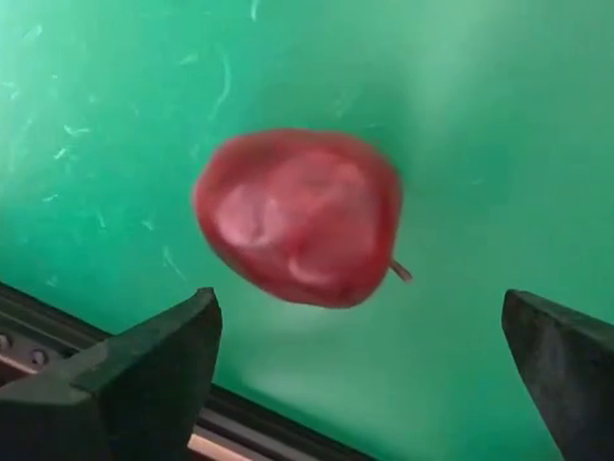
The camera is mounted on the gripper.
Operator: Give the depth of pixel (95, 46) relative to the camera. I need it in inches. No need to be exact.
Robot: About 7 inches.
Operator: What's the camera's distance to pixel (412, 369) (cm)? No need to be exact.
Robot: The camera is 20 centimetres from pixel (412, 369).
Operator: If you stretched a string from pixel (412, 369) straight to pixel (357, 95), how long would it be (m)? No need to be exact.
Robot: ~0.13 metres
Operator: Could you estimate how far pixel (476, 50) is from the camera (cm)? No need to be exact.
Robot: It's roughly 15 centimetres from the lens.
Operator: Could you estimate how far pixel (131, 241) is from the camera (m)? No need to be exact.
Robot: The depth is 0.21 metres.
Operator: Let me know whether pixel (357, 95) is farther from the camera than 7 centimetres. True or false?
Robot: true
